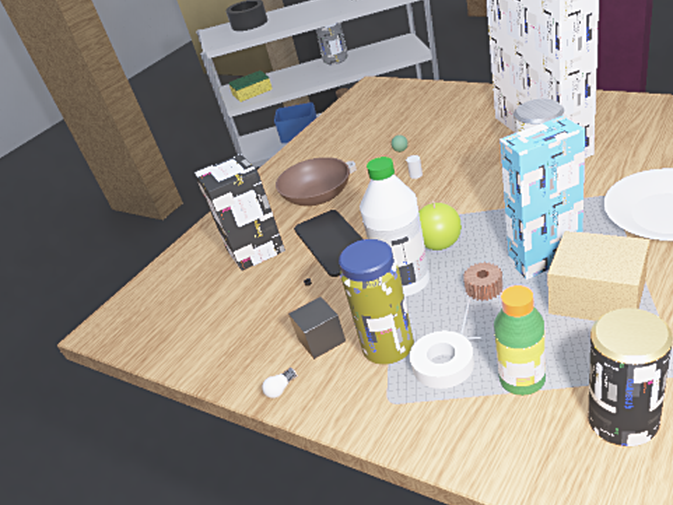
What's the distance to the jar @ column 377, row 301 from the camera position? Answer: About 68.3cm.
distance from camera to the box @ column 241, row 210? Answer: About 90.9cm.
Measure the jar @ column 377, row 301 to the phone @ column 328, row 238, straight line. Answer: About 28.7cm.
